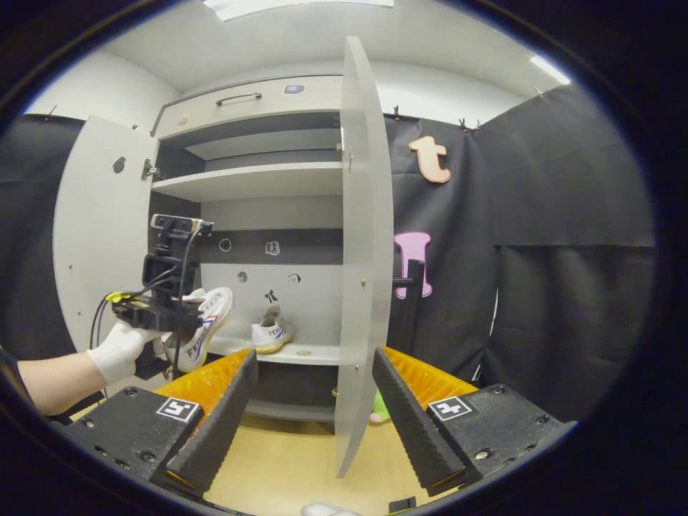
Is the spot at pixel 129,239 at less than 8 inches from the camera?
a) No b) Yes
Answer: a
Is the spot at pixel 276,396 at less than 9.8 inches from the camera?
a) No b) Yes
Answer: a
Is the spot at pixel 125,266 at less than 9 inches from the camera?
a) No b) Yes
Answer: a
Is the spot at pixel 266,137 at less than 8.7 inches from the camera?
a) Yes b) No
Answer: b
Is the spot at pixel 307,120 at less than 12 inches from the camera?
a) Yes b) No
Answer: b
Is the spot at pixel 380,241 at less than 10 inches from the camera?
a) Yes b) No
Answer: a
Depth to the spot at pixel 483,254, please.
a) 36.6 inches b) 17.1 inches
Answer: a
Could you work out the distance between the spot at pixel 266,137 and the spot at pixel 380,241?
a) 55.2 inches b) 14.4 inches c) 22.5 inches d) 35.3 inches
Answer: c
